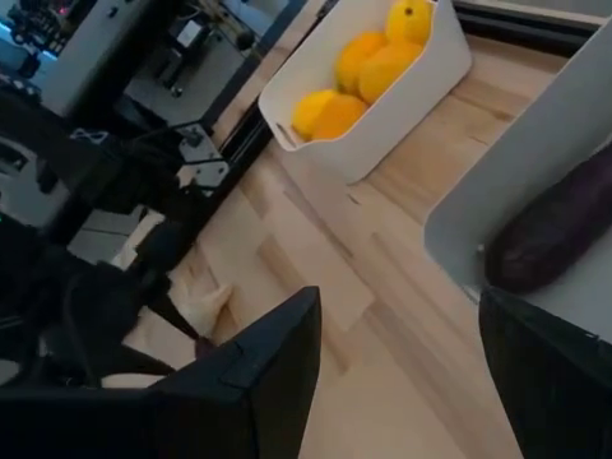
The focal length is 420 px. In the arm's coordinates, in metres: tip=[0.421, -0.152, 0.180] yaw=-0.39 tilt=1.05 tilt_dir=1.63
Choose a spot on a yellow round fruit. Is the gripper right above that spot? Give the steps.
Yellow round fruit: pixel (408, 27)
Where the gripper would land: (581, 398)
Error right in the picture ≈ -0.057 m
Error up in the picture ≈ 0.320 m
Picture right, in the arm's axes = (cos(yaw), sin(yaw)) = (cos(-0.39), sin(-0.39)) = (0.925, -0.380)
Picture up, in the arm's axes = (-sin(yaw), cos(yaw)) = (0.380, 0.925)
Move = error right × picture right + error up × picture up = -0.057 × (0.925, -0.380) + 0.320 × (0.380, 0.925) = (0.069, 0.318) m
Target = tip + move = (0.421, -0.152) + (0.069, 0.318) = (0.490, 0.166) m
Distance to move = √(0.069² + 0.318²) = 0.325 m
Lined up (within 0.02 m)? 0.325 ≥ 0.02, so no
